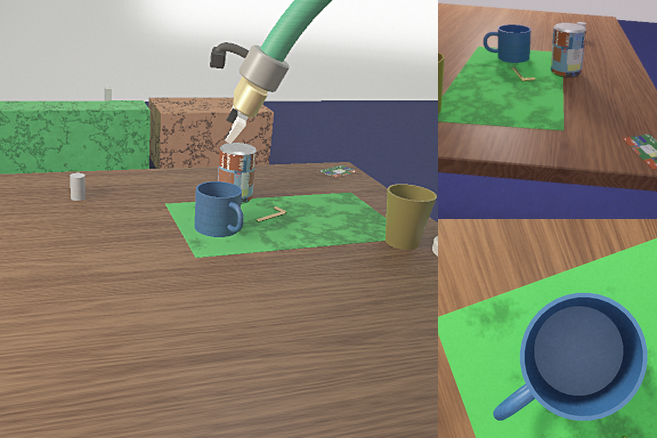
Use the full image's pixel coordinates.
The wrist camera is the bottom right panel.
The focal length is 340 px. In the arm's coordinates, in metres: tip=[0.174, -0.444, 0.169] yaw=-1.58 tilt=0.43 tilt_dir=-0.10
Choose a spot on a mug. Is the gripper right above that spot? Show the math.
Mug: at (579, 359)
Going straight down, the gripper lands at: (556, 363)
Error right in the picture ≈ 0.019 m
Error up in the picture ≈ 0.003 m
Picture right, in the arm's axes = (cos(yaw), sin(yaw)) = (cos(-1.58), sin(-1.58)) = (-0.009, -1.000)
Picture up, in the arm's axes = (-sin(yaw), cos(yaw)) = (1.000, -0.009)
Move = error right × picture right + error up × picture up = 0.019 × (-0.009, -1.000) + 0.003 × (1.000, -0.009) = (0.003, -0.019) m
Goal = tip + move = (0.174, -0.444) + (0.003, -0.019) = (0.177, -0.463) m
Distance to move = √(0.003² + (-0.019)²) = 0.019 m
Lined up (within 0.02 m)? 0.019 < 0.02, so yes
